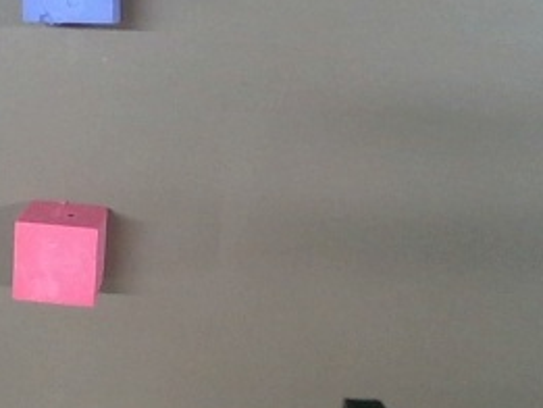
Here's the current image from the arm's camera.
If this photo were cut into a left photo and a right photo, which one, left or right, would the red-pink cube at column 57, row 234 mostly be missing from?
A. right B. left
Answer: A
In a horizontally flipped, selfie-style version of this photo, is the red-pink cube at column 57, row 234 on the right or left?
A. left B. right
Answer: B
